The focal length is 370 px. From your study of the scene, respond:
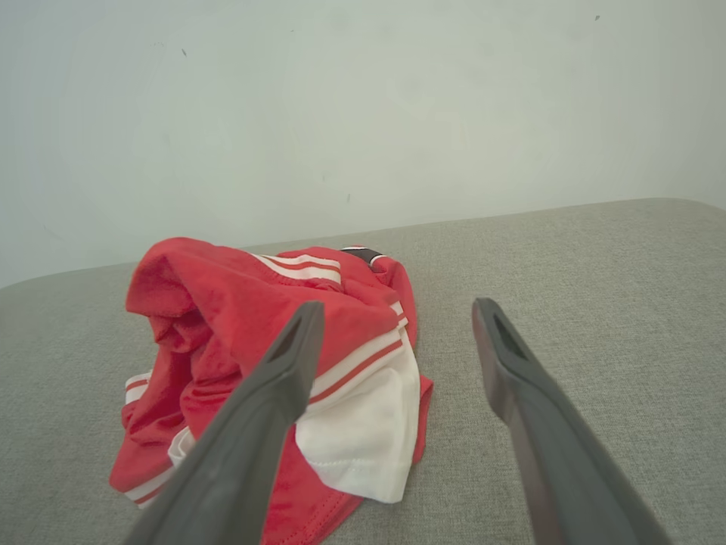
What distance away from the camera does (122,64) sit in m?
0.62

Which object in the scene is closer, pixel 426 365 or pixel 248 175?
pixel 426 365

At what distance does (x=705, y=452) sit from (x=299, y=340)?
8.57 inches

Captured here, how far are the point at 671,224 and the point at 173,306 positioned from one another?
1.508 ft

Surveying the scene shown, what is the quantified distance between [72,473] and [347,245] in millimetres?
320

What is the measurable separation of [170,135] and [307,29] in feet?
0.93

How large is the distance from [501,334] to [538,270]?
0.26 meters

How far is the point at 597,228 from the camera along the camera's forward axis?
14.80 inches

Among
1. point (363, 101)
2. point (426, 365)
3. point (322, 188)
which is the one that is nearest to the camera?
point (426, 365)

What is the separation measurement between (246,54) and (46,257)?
611 mm

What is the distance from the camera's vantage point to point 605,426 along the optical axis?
0.608 feet

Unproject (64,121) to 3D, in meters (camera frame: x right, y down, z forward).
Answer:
(-0.493, -0.250, 0.677)

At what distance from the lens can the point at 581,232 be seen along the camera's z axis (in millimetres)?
373

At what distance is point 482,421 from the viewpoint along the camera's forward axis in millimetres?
207

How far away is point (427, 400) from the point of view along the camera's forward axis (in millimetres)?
226

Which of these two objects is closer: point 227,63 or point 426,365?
point 426,365

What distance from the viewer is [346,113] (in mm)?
594

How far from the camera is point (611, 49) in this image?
0.49 meters

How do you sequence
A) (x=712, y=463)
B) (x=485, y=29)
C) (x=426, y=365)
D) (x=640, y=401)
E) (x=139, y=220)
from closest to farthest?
(x=712, y=463) < (x=640, y=401) < (x=426, y=365) < (x=485, y=29) < (x=139, y=220)

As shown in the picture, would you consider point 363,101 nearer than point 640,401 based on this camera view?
No

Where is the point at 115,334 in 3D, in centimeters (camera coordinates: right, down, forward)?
(-23.5, 6.0, 37.6)

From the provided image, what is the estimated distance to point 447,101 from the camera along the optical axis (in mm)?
560

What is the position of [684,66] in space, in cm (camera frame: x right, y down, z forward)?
(45.2, -29.6, 47.5)
